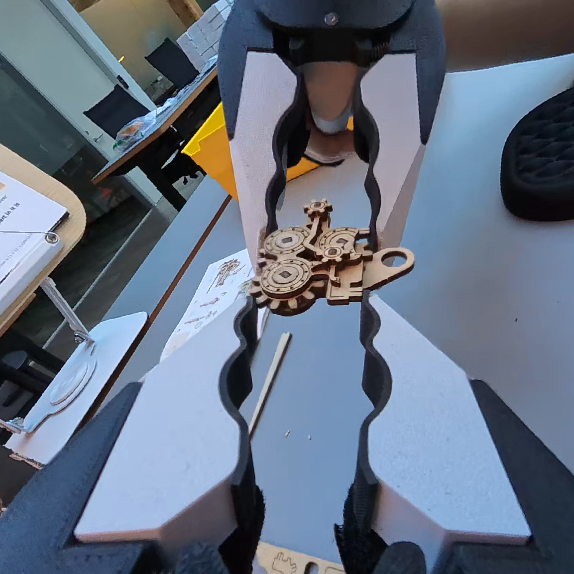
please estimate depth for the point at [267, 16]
19.2 cm
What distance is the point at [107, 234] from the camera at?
514.1 cm
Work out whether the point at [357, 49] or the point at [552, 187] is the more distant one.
the point at [552, 187]
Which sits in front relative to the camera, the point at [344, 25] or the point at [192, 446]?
the point at [192, 446]
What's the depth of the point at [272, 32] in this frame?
19.7 cm
